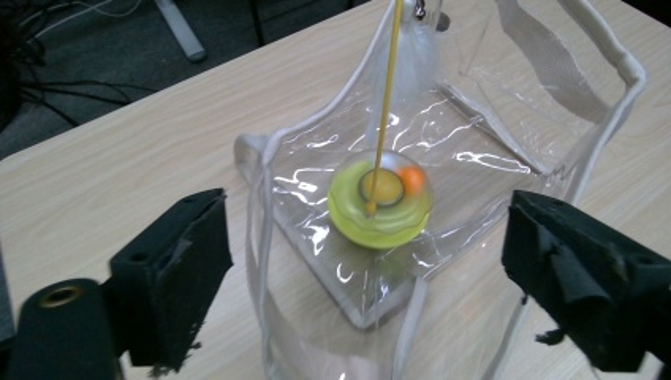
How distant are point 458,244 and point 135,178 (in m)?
0.324

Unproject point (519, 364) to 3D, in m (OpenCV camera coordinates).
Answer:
(0.147, 0.139, 0.268)

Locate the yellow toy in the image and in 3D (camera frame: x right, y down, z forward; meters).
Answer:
(379,201), at (0.036, 0.010, 0.274)

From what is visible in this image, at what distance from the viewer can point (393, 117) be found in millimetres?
381

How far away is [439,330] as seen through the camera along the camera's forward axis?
0.280 meters

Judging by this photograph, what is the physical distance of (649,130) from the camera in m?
0.375

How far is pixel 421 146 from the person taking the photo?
0.364 meters

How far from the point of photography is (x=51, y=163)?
1.170ft

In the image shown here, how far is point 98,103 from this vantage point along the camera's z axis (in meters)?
1.224

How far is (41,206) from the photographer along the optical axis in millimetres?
333

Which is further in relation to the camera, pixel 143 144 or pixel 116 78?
pixel 116 78

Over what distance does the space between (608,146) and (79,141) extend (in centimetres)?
57.2

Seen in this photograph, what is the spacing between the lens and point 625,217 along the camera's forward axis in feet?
1.070

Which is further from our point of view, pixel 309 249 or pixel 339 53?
pixel 339 53

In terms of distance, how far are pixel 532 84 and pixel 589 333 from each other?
1.381 feet

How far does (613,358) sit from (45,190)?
442mm

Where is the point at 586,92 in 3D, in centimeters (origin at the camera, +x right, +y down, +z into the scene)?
(14.6, -5.6, 19.7)

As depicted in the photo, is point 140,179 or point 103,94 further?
point 103,94
